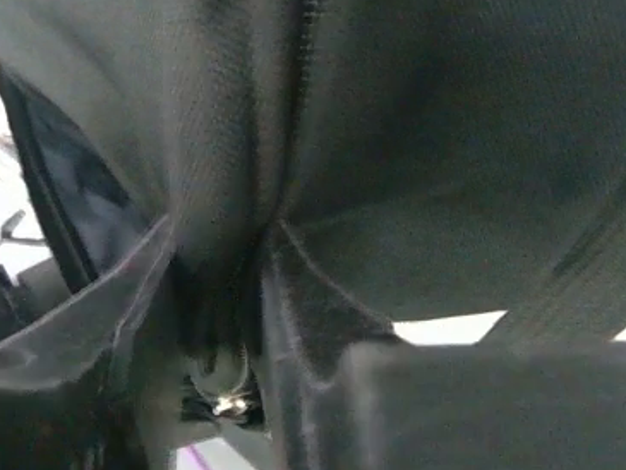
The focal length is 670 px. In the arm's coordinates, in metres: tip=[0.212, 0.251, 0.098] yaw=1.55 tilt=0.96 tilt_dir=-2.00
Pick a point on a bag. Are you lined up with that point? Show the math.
Bag: pixel (211, 153)
Spot straight below the gripper: (264, 209)
Gap right in the image ≈ 0.015 m (as if seen from straight overhead; perspective puts the point's pixel left of the landing spot)
Gap up in the image ≈ 0.032 m
Image right, in the arm's axes = (cos(yaw), sin(yaw)) = (cos(1.55), sin(1.55)) = (0.021, 1.000)
Image up, in the arm's axes = (-sin(yaw), cos(yaw)) = (-1.000, 0.021)
Move = gap right × image right + gap up × image up = 0.015 × (0.021, 1.000) + 0.032 × (-1.000, 0.021) = (-0.032, 0.016) m
Target = tip + move = (0.212, 0.251) + (-0.032, 0.016) = (0.180, 0.267) m
Distance to move = √((-0.032)² + 0.016²) = 0.036 m
Lined up (within 0.02 m)? 0.036 ≥ 0.02, so no
